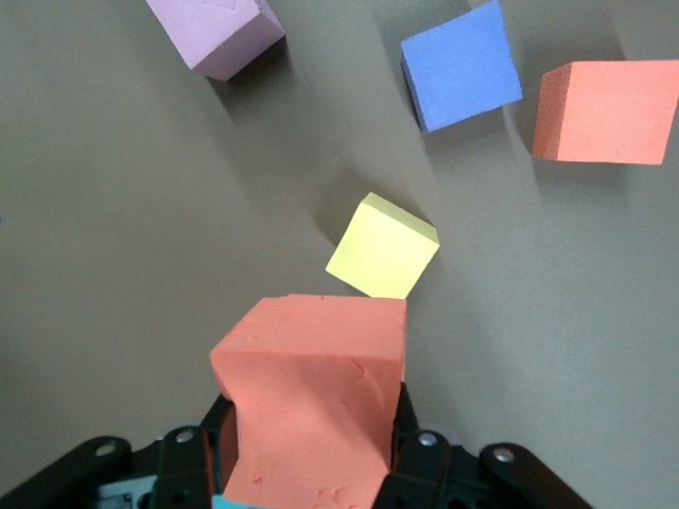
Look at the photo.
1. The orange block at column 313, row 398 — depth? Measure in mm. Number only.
126
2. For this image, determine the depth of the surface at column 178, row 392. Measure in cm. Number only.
43.8
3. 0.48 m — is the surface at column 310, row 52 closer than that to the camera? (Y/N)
Y
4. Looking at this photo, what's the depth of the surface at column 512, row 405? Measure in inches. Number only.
15.0
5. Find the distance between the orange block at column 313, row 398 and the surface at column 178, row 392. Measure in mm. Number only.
368
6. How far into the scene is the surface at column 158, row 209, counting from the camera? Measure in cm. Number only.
38.2
